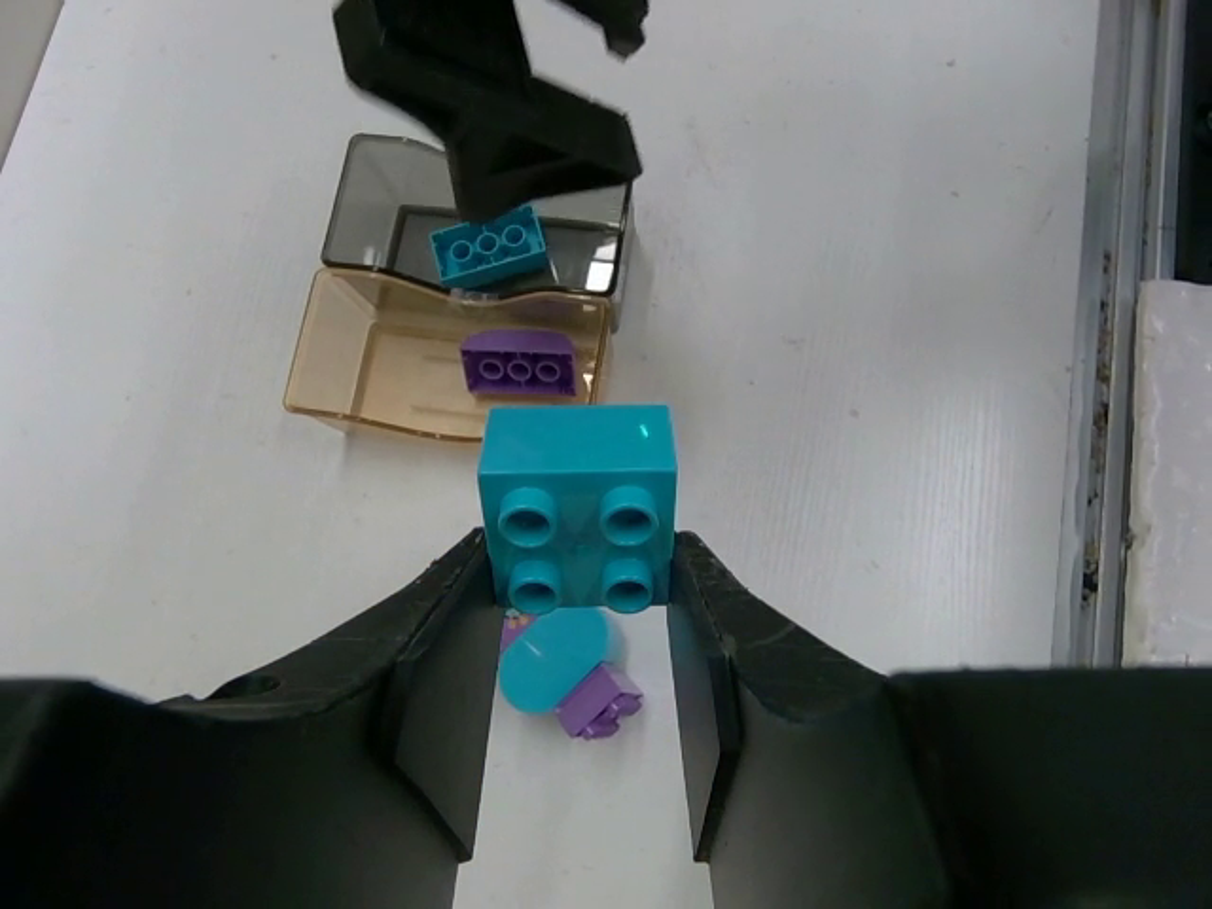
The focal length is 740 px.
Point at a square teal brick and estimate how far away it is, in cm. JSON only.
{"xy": [578, 481], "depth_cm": 11.6}
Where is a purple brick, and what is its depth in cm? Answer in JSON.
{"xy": [506, 360], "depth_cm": 41.0}
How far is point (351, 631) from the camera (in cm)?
9.3
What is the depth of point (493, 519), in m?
0.121
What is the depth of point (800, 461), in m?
0.414
